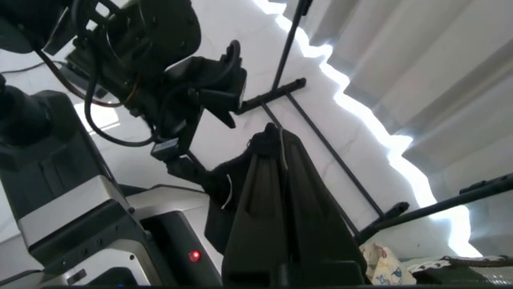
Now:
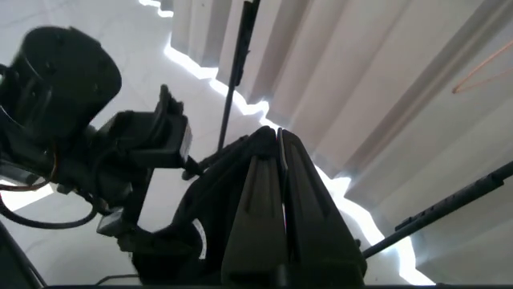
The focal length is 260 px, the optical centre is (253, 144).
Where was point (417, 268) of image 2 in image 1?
[470, 242]
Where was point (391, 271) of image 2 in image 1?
[438, 240]
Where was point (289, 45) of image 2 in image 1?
out of view
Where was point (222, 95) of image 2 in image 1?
[284, 32]
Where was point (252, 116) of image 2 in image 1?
[313, 60]
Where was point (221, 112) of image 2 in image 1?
[280, 51]
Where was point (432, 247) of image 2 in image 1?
[495, 223]
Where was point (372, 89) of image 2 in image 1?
[467, 31]
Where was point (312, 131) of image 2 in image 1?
[378, 80]
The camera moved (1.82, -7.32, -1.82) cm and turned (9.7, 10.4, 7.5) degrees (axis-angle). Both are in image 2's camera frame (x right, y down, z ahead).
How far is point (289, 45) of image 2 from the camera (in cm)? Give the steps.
Same point in image 1: out of view, so can't triangulate
Depth ≈ 123.5 cm
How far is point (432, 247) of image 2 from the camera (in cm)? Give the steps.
Same point in image 1: (495, 223)
Lens distortion: too large to triangulate
Depth ≈ 109.0 cm
